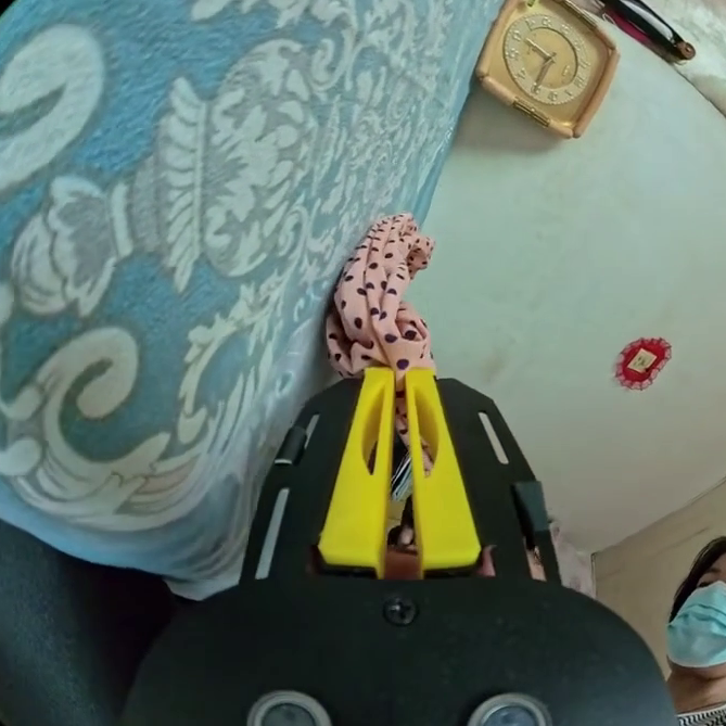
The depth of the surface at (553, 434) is 1.9 m.
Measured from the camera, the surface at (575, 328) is 1.4 m away.
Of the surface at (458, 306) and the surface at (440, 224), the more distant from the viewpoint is the surface at (458, 306).
